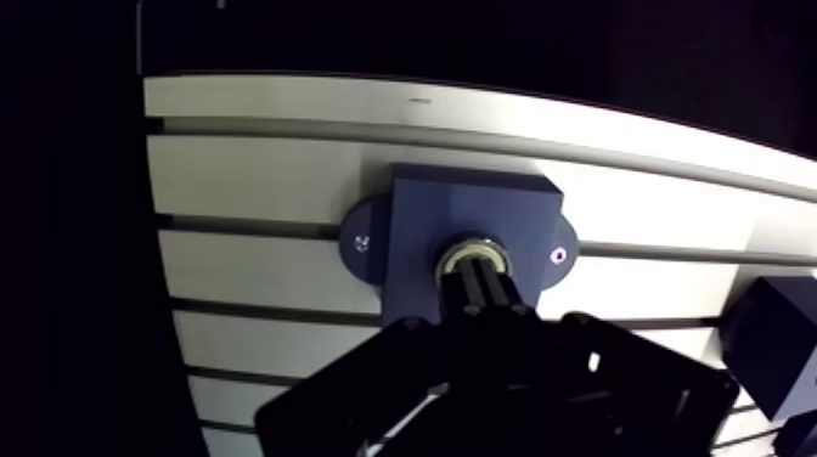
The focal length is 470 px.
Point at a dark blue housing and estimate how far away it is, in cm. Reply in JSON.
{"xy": [468, 201], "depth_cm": 19.4}
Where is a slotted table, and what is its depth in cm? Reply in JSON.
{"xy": [268, 170], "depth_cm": 21.1}
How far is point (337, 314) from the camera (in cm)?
25.1
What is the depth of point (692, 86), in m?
0.198
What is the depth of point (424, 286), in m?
0.208
